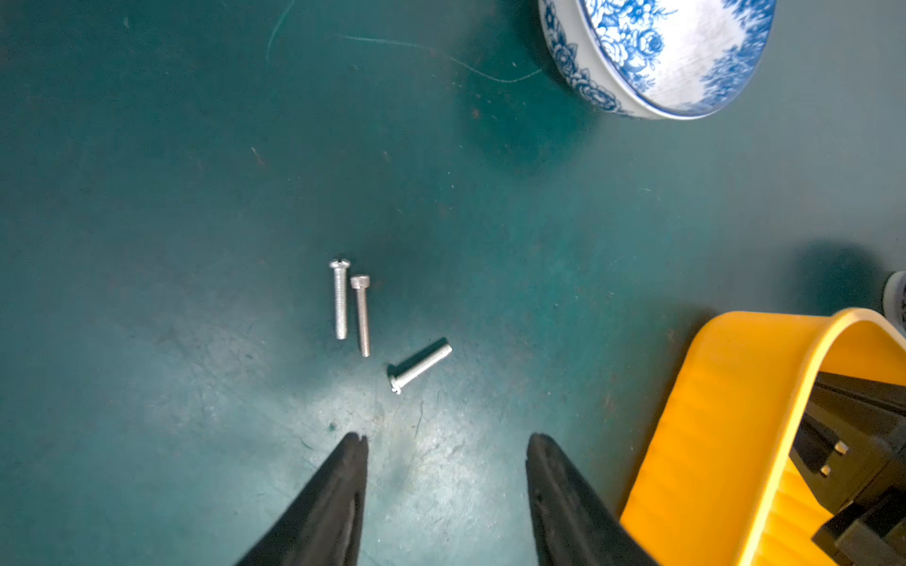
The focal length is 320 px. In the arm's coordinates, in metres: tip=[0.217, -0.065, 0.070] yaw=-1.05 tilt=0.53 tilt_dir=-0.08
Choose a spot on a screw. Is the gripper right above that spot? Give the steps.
Screw: at (360, 281)
Going straight down, the gripper lands at: (410, 384)
Offset right in the image ~ -0.022 m
Offset up in the image ~ 0.046 m
Image right, in the arm's axes = (cos(yaw), sin(yaw)) = (cos(-1.05), sin(-1.05)) = (0.498, -0.867)
Image up, in the arm's axes = (-sin(yaw), cos(yaw)) = (0.867, 0.498)
Move = offset right * image right + offset up * image up = -0.022 * (0.498, -0.867) + 0.046 * (0.867, 0.498) = (0.029, 0.042) m
New position = tip + move = (0.217, -0.065) + (0.029, 0.042) = (0.246, -0.023) m
Distance to move = sqrt(0.029**2 + 0.042**2) = 0.051 m
Lined up (within 0.02 m)? 0.051 >= 0.02, so no
